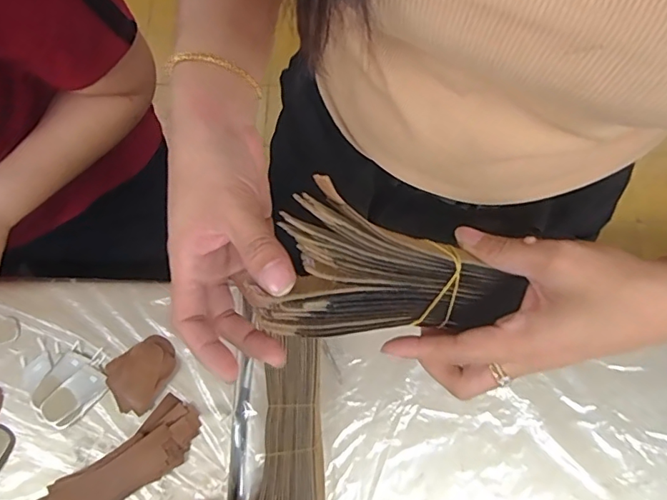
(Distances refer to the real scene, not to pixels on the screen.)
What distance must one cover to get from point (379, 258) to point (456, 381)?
86mm

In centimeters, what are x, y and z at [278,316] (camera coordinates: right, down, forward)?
(-2.9, 3.4, 25.4)

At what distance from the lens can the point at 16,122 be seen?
0.527m

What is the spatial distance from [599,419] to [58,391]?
1.878 feet

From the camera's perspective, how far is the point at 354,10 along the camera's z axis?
20.8 cm

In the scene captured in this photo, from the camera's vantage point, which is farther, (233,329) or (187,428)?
(187,428)

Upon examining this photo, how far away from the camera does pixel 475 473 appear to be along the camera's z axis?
51.6 centimetres

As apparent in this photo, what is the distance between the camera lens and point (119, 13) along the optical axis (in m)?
0.488

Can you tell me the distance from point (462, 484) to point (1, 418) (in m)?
0.498

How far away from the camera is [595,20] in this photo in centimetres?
18.9

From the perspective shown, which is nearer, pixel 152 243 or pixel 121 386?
pixel 121 386

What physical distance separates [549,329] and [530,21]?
0.467ft

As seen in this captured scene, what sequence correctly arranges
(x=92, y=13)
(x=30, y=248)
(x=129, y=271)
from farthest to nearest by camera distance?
(x=129, y=271), (x=30, y=248), (x=92, y=13)

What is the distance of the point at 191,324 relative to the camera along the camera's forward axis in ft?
0.875

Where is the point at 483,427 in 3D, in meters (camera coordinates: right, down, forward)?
(0.156, 0.187, 0.534)

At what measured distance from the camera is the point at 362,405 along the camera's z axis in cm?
53.7

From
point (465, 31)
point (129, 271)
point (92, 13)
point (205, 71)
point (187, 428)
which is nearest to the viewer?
point (465, 31)

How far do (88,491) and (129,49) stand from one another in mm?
452

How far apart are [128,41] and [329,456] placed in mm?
478

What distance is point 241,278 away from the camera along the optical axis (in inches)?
11.98

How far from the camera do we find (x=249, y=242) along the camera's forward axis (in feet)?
0.816

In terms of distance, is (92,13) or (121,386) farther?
(121,386)

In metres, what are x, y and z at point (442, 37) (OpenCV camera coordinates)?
(0.048, -0.095, 0.229)
